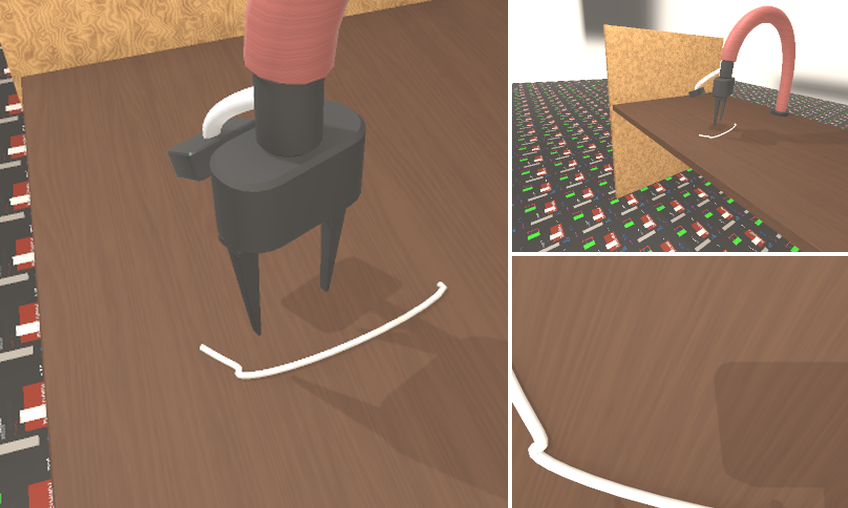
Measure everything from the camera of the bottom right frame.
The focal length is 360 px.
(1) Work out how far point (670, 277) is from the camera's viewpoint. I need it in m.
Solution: 0.124 metres.
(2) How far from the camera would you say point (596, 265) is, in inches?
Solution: 4.9 inches.
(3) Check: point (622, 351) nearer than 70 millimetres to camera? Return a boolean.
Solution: False
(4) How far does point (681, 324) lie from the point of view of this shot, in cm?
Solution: 13.1 centimetres.
